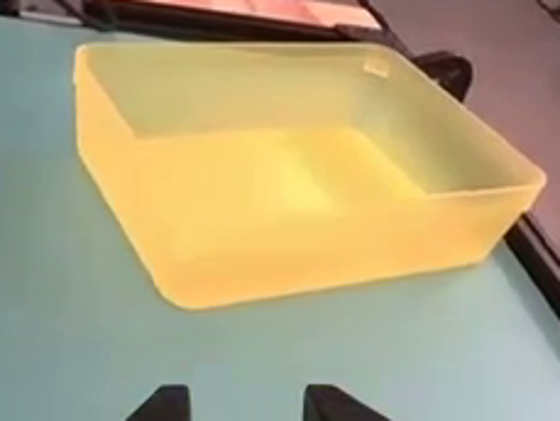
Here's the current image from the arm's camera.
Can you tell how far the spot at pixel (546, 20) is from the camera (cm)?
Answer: ~400.2 cm
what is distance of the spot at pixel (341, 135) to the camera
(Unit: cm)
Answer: ~63.2 cm
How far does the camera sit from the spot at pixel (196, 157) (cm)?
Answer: ~55.0 cm
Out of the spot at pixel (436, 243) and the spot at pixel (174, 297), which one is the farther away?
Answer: The spot at pixel (436, 243)
